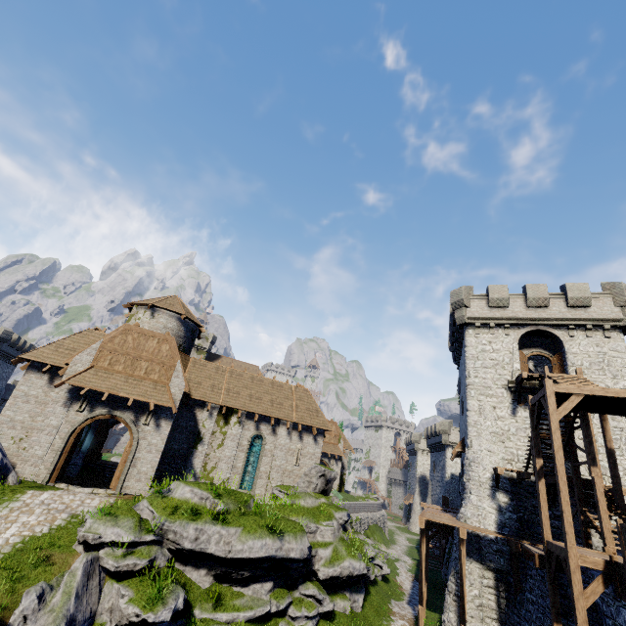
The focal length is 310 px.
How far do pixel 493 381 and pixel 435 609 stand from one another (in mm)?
16552

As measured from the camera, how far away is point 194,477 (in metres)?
21.1

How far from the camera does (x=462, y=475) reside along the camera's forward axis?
26.2 meters

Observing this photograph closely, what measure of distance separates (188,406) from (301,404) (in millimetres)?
9079

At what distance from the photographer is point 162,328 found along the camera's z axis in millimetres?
23766

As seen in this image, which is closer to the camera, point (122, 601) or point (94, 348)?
point (122, 601)

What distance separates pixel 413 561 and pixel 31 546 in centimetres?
3672

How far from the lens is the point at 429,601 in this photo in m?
23.5

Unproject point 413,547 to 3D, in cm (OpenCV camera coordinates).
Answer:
(1344, 3141, 4197)

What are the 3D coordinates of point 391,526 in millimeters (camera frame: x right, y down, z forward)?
(14724, 39966, 58531)

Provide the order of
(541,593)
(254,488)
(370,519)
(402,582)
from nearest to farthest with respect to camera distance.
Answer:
(541,593), (254,488), (402,582), (370,519)

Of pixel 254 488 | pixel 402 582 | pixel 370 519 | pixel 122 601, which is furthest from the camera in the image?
pixel 370 519

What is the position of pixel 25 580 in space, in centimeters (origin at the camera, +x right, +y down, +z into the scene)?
(-952, 887, 1038)

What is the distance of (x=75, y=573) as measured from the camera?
408 inches

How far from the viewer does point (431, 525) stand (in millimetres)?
21859

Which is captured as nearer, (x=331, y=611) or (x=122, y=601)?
(x=122, y=601)

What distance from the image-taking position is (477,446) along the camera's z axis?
69.5 ft

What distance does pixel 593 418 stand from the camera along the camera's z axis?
65.7ft

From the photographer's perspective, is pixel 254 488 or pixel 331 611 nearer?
pixel 331 611

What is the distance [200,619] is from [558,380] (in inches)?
826

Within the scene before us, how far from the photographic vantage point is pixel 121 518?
12.4 m

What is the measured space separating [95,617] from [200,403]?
42.5ft

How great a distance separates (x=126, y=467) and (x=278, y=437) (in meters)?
10.4
